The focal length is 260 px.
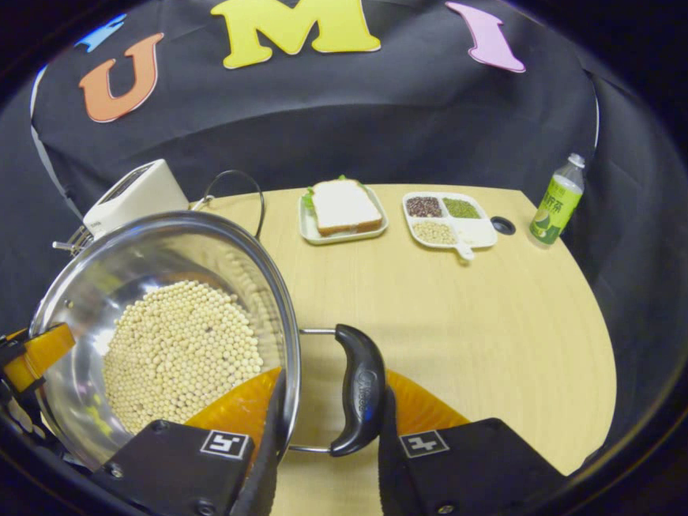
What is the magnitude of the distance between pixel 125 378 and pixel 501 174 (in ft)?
3.06

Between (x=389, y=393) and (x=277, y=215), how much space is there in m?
0.44

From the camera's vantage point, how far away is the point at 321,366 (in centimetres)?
27.4

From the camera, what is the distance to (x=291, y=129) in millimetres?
531

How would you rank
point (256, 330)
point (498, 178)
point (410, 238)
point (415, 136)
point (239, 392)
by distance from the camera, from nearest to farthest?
point (239, 392), point (256, 330), point (410, 238), point (415, 136), point (498, 178)

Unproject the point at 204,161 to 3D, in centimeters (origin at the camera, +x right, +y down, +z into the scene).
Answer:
(-36.0, -29.8, 55.6)

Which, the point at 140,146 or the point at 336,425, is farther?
the point at 140,146

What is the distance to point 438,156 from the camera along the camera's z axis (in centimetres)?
59.9

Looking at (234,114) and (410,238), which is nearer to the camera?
(410,238)

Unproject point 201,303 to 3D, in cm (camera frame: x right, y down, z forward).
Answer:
(-13.0, 4.6, 20.2)

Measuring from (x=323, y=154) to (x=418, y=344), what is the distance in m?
0.54

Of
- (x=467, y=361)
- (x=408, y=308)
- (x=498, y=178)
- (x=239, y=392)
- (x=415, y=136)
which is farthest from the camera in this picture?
(x=498, y=178)

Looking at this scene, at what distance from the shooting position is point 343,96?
0.47m

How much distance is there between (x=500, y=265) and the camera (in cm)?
36.4

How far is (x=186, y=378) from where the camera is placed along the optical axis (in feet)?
0.50

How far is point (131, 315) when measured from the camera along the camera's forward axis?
18.3 cm

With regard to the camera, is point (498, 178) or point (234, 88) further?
point (498, 178)

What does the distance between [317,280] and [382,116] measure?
1.534 feet

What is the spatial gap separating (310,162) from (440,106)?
37.5 cm

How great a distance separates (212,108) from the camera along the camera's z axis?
0.45 m

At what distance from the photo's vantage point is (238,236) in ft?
0.54

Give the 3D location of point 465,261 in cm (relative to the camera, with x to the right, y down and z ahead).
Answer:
(19.6, 0.5, 37.6)

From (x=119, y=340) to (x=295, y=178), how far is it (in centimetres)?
58.9
